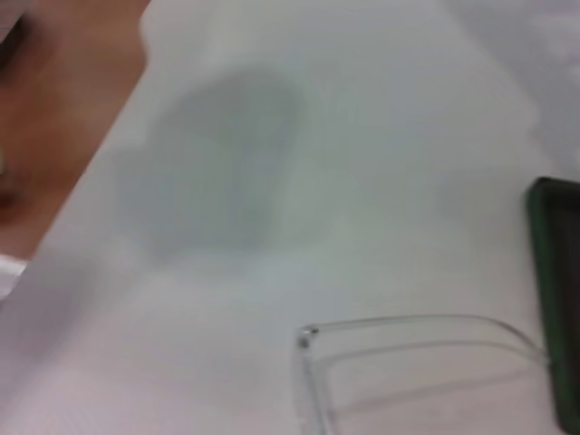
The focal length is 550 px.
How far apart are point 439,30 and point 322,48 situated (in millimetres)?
106

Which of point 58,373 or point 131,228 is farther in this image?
point 131,228

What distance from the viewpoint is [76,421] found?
10.11 inches

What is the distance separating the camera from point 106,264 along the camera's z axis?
0.986 ft

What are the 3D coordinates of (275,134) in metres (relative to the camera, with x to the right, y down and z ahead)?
(-0.014, -0.057, 0.366)

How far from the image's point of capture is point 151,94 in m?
0.367

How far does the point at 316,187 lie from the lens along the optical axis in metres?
0.348

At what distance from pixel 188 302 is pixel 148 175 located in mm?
87

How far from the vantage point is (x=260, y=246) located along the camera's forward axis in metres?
0.320

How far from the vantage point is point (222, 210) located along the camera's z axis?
0.329m

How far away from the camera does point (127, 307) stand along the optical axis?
28.9 cm

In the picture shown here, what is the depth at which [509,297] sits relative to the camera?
12.94 inches

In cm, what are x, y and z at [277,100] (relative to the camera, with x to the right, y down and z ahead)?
(-1.3, -8.3, 38.2)

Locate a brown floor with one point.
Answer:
[54,101]

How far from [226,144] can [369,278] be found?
126 millimetres

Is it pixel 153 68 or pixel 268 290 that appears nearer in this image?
pixel 268 290

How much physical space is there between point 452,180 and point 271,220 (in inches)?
5.02
